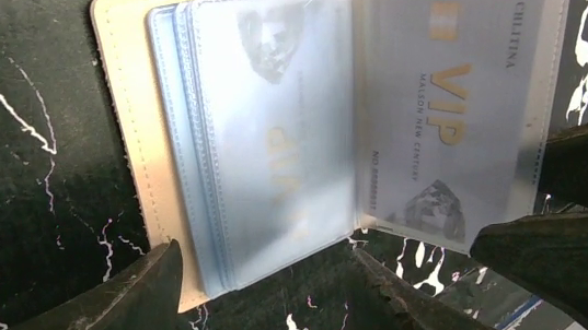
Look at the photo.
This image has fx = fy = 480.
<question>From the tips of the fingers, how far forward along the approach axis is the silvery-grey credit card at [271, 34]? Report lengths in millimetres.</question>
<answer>The silvery-grey credit card at [271, 34]: 45 millimetres.</answer>
